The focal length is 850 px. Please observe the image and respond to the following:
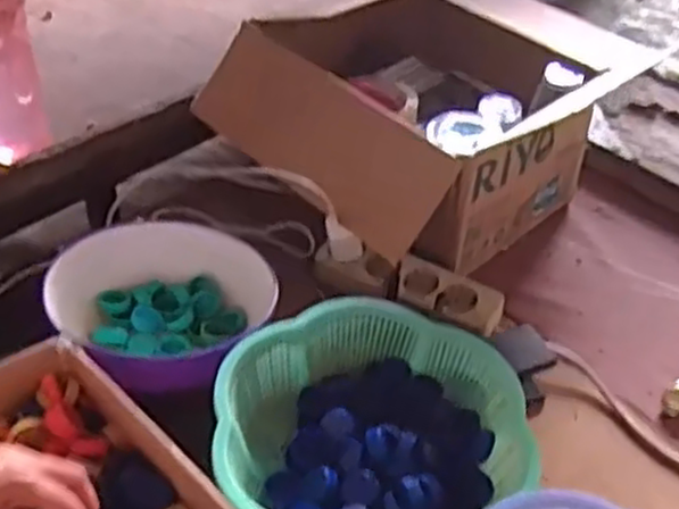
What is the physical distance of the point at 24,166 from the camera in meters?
0.91

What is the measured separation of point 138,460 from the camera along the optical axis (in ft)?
2.09

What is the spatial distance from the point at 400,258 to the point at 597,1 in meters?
0.82

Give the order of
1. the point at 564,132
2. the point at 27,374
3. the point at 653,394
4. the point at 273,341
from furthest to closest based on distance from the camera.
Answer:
the point at 564,132 > the point at 653,394 > the point at 273,341 > the point at 27,374

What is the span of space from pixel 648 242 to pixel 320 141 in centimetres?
40.7

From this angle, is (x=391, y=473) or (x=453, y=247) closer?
(x=391, y=473)

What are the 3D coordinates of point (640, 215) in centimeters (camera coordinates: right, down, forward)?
(36.5, -4.6, 102.3)

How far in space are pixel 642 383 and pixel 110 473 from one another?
1.708ft

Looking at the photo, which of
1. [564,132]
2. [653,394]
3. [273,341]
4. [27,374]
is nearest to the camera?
[27,374]

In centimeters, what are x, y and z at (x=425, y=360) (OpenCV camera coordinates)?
(8.0, 9.9, 77.4)

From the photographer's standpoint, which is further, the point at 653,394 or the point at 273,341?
the point at 653,394

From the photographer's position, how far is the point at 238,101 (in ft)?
3.26

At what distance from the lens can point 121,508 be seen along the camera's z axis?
24.62 inches

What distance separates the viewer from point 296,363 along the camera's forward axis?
0.77m

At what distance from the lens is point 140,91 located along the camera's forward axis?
1118mm

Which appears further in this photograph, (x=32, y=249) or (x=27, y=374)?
(x=32, y=249)

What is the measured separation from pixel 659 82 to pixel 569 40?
0.816ft

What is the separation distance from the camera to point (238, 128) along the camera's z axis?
3.259 ft

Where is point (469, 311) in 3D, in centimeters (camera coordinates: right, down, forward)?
(13.2, 5.9, 85.6)

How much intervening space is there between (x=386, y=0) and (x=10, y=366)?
607mm

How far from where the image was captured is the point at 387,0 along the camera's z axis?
3.350 ft

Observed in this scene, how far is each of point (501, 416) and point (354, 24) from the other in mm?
526

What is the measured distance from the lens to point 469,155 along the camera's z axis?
0.83 metres
